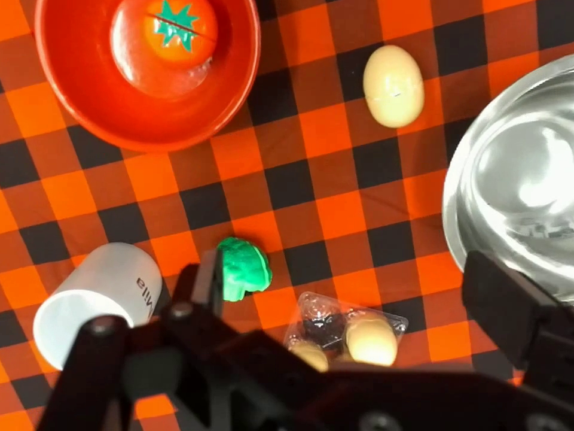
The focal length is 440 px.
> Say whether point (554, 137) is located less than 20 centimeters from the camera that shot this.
No.
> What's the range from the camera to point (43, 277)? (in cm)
42
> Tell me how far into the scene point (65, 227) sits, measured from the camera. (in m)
0.41
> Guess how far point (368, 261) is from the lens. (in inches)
17
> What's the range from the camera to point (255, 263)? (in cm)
38
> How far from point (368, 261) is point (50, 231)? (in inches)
12
